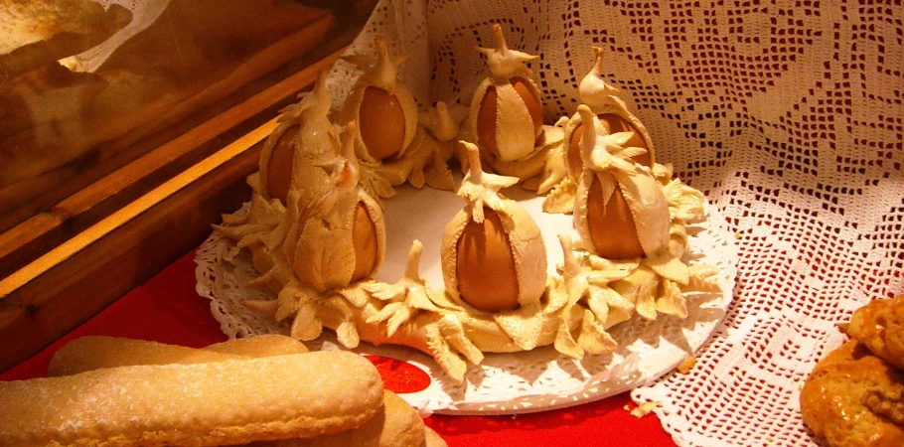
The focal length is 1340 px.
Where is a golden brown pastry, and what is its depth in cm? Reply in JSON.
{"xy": [160, 352], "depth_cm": 65.6}
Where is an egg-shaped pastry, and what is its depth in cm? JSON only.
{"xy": [339, 228], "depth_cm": 71.0}
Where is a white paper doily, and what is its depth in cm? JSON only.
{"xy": [499, 370], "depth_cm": 70.7}
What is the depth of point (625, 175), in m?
0.722
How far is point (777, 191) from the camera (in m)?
0.843
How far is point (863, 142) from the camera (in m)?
0.808
